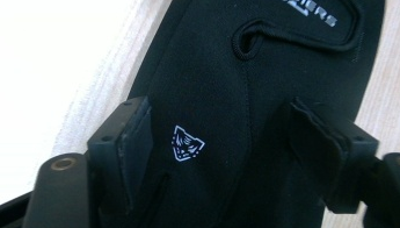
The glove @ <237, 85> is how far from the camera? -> The depth is 97 millimetres.
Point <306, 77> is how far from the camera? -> The depth is 103 millimetres.
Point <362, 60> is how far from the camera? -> The depth is 110 millimetres.
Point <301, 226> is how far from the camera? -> The depth is 100 millimetres.
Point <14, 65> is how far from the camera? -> The depth is 116 millimetres.
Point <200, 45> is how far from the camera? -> The depth is 96 millimetres.
